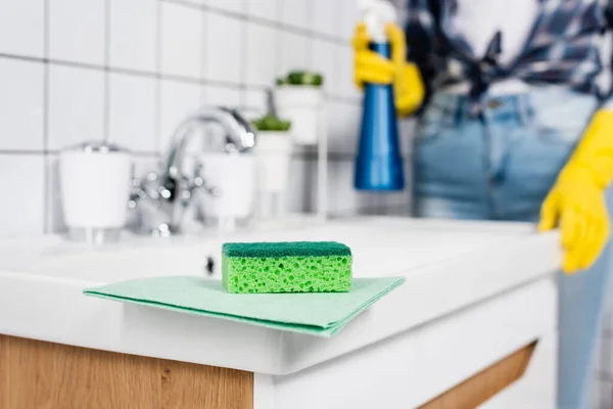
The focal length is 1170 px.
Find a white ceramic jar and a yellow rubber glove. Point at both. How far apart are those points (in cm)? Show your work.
White ceramic jar: pixel (95, 190), depth: about 123.6 cm
Yellow rubber glove: pixel (388, 69), depth: about 162.2 cm
Gap across the image: about 37.9 cm
Depth gap = 162.2 - 123.6 = 38.6 cm
Straight-line distance = sqrt(gap across the image^2 + depth gap^2) = sqrt(37.9^2 + 38.6^2) = 54.1 cm
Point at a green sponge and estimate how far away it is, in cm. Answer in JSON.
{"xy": [286, 267], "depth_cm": 93.5}
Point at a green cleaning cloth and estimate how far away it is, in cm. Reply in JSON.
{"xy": [252, 307], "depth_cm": 89.2}
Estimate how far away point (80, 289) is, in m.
0.977
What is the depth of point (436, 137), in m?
1.843
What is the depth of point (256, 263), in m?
0.934
